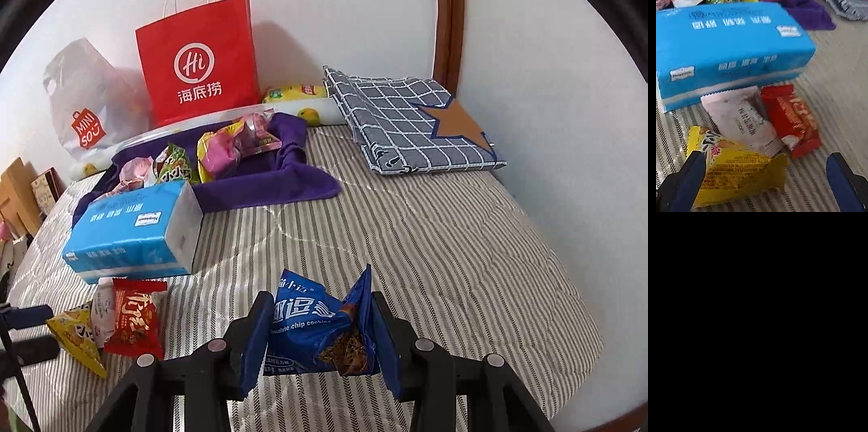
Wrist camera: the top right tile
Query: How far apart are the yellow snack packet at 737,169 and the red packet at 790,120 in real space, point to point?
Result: 3 inches.
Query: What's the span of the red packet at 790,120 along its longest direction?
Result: 3 inches.
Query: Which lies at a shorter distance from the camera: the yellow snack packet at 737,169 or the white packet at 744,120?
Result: The yellow snack packet.
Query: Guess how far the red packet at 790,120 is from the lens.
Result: 7 inches.
